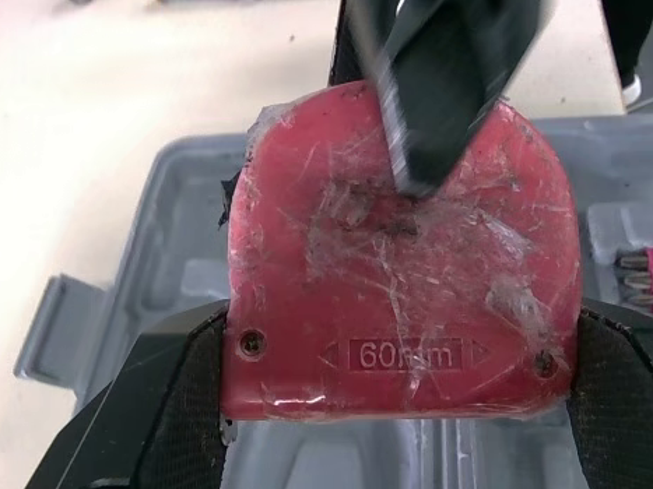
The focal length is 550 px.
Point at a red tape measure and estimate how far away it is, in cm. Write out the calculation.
Position in the image: (315, 260)
Edges: (228, 250), (579, 250)
Apparent size = 579 - 228 = 351 px
Actual size ≈ 5.8 cm
Depth = focal length · actual size / apparent size = 550 · 5.8 / 351 = 9.1 cm
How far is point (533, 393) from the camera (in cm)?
8.6
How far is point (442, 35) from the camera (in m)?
0.068
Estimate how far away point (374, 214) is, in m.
0.090
